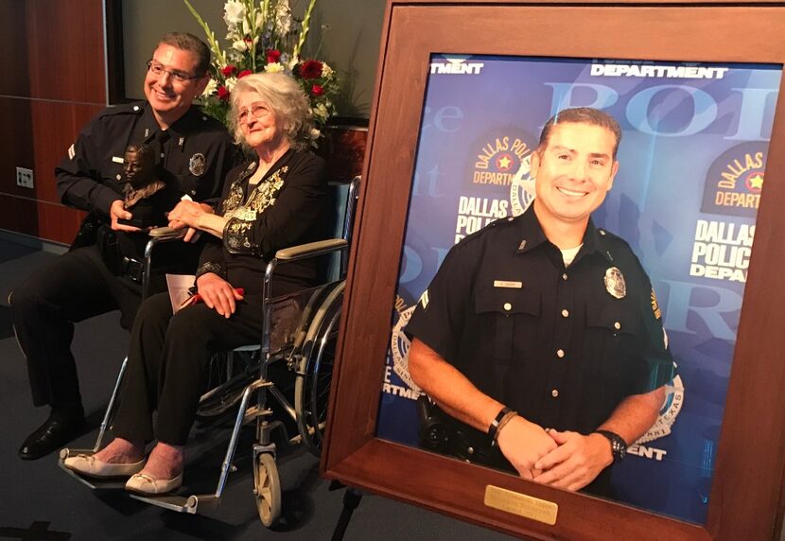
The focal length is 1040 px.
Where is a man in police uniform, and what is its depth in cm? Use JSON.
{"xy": [100, 196], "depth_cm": 292.1}
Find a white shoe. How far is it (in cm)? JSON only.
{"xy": [101, 466], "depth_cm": 255.4}
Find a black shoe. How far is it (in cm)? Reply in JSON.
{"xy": [53, 433], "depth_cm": 289.5}
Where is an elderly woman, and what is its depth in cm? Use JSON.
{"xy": [221, 278], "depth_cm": 274.1}
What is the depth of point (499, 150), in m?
1.906
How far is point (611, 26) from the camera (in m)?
1.823
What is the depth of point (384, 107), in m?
1.949
